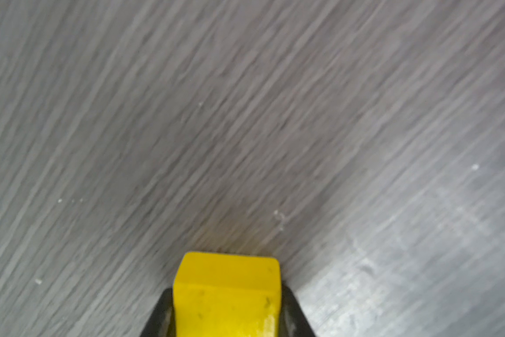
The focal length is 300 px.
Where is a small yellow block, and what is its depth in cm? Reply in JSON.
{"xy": [225, 287], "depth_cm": 8.2}
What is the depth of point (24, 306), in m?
0.118
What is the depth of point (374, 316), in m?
0.094
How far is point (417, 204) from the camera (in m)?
0.085
